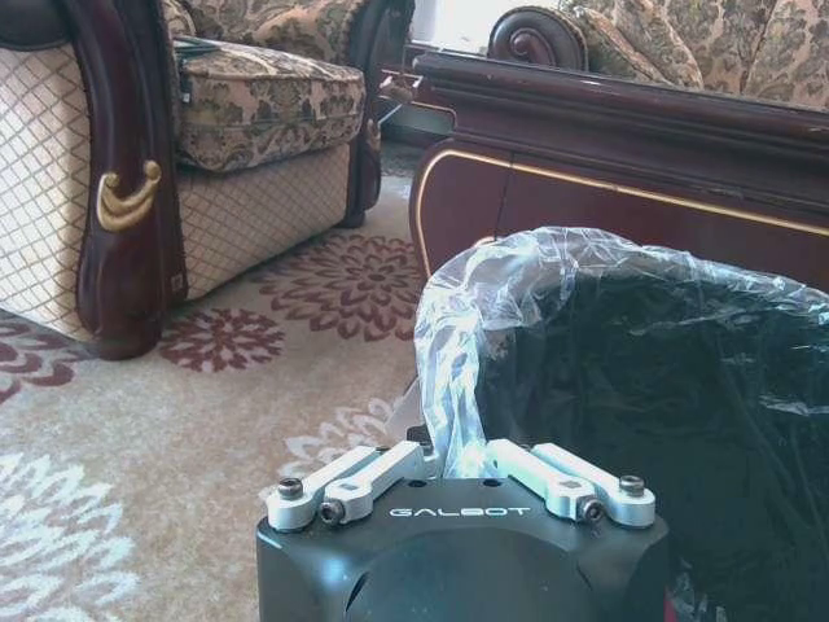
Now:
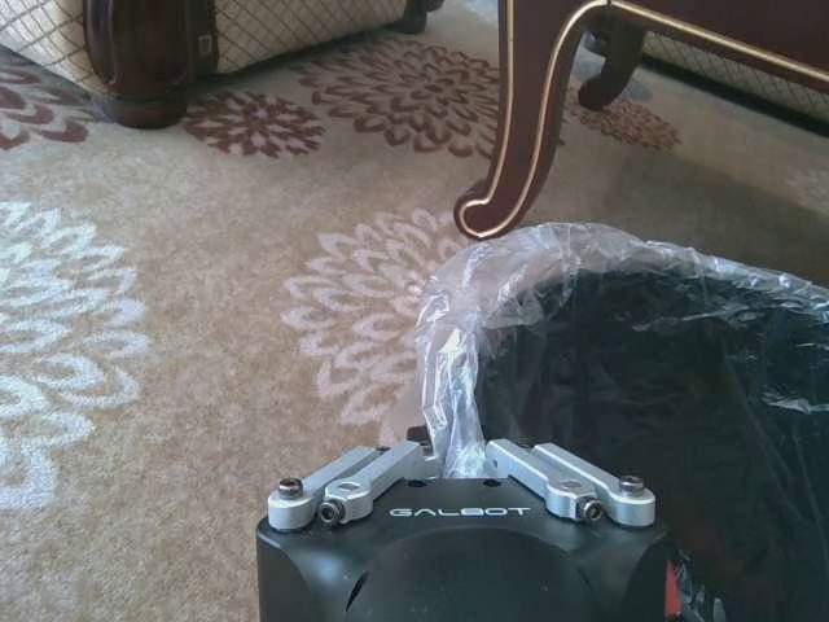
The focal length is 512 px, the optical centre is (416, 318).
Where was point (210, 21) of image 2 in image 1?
[180, 264]
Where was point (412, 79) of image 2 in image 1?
[357, 272]
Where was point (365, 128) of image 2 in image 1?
[320, 327]
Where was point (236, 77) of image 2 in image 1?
[203, 297]
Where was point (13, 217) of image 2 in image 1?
[6, 471]
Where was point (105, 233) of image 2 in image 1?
[92, 472]
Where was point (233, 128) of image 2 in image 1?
[203, 346]
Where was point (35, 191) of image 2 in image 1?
[27, 440]
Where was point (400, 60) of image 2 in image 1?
[345, 255]
